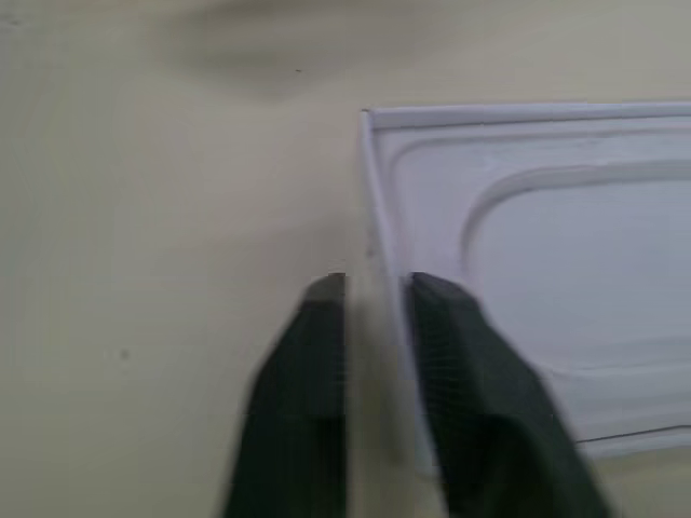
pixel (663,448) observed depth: 91 mm
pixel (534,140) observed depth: 122 mm
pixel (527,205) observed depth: 117 mm
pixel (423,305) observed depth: 81 mm
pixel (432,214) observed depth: 110 mm
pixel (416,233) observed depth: 107 mm
